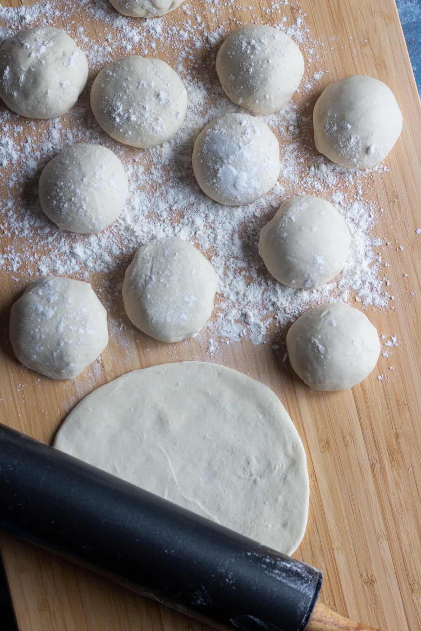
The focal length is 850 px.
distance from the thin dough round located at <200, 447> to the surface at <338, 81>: 24.9 centimetres
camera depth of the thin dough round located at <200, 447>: 53.1 centimetres
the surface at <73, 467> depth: 48.6 centimetres
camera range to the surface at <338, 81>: 54.9 centimetres
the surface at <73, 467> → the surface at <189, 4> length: 30.5 centimetres
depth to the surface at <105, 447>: 52.8 centimetres
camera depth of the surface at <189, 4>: 55.7 centimetres
